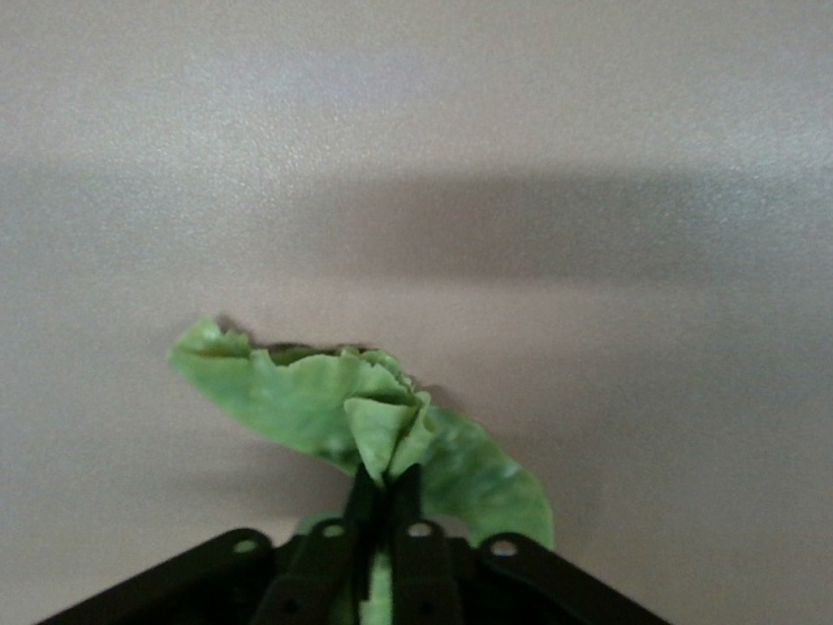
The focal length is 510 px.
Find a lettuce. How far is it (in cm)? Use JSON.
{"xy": [342, 406], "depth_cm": 14.7}
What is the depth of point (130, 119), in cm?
13.5
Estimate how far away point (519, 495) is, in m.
0.154
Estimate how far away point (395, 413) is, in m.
0.143
